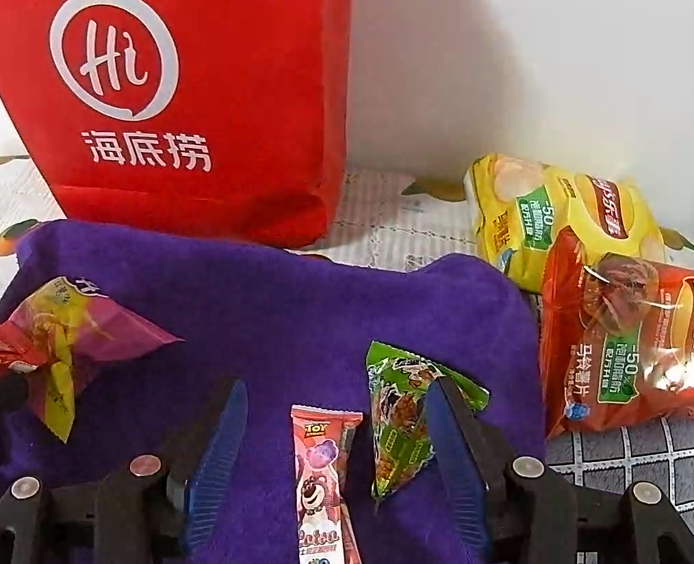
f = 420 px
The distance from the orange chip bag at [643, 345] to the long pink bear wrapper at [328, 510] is 19.8 cm.
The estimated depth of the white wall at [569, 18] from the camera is 23.3 cm.
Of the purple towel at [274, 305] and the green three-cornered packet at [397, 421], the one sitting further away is the purple towel.
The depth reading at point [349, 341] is 24.6 cm.
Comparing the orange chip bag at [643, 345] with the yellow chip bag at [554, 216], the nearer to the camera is the orange chip bag.
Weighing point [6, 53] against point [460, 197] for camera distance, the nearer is point [6, 53].
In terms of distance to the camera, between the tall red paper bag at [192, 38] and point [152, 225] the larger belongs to point [152, 225].
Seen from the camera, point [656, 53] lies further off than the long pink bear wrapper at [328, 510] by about 6.4 cm.
